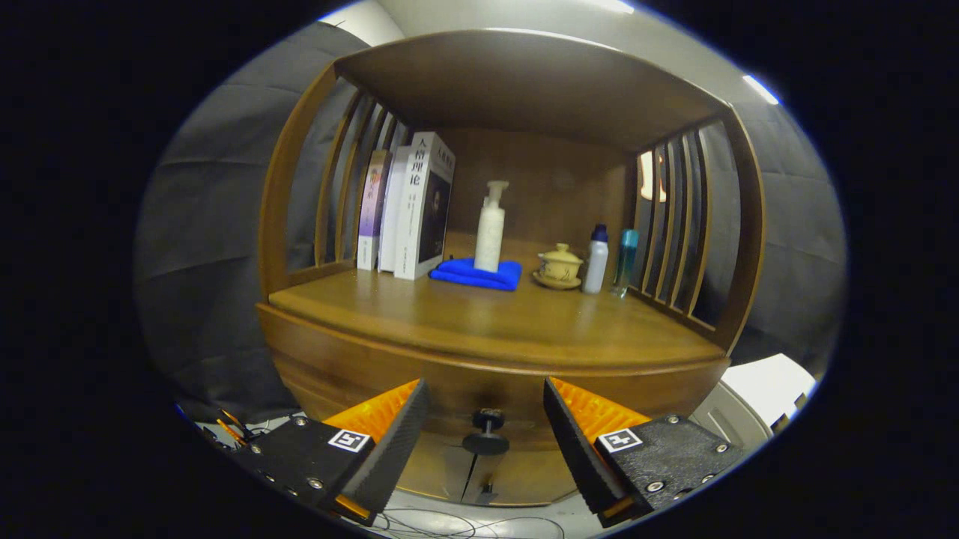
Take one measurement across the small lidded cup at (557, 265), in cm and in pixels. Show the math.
True size ≈ 6.9 cm
Opposite edges: (540, 261), (579, 271)
Size in pixels = √((579 - 540)² + (271 - 261)²) = 40 px
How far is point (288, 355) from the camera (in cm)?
18.6
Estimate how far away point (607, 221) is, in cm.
48.5
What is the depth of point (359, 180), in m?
0.34
